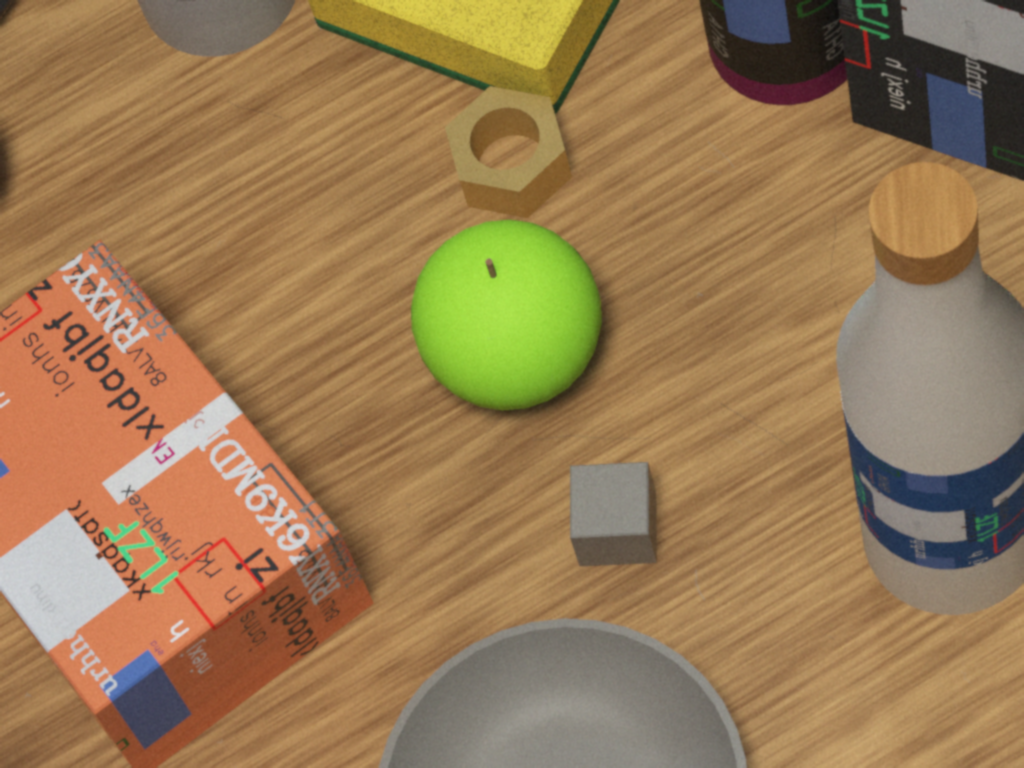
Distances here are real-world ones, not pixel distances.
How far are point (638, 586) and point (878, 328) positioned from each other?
19.5cm

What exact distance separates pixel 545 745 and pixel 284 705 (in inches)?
3.59

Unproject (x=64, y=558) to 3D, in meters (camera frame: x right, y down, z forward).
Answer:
(-0.146, 0.057, 1.202)

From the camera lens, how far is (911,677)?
121.2 centimetres

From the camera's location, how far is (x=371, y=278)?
4.278ft

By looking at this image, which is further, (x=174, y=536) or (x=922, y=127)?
(x=922, y=127)

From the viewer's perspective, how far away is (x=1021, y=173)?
127.8cm

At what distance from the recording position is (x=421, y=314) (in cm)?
124.1

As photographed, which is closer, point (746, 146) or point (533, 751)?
point (533, 751)

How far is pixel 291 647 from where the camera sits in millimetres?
1234

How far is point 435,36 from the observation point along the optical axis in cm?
130.7

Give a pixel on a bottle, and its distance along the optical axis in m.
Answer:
(935, 401), 1.083 m

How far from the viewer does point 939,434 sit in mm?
1092

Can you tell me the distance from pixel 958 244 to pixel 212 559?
297 mm

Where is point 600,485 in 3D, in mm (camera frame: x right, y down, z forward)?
(29, 34, 1228)

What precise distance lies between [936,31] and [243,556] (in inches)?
11.23

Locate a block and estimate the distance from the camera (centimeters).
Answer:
[613, 514], 122.3 centimeters

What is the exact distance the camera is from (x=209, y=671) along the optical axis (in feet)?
3.963
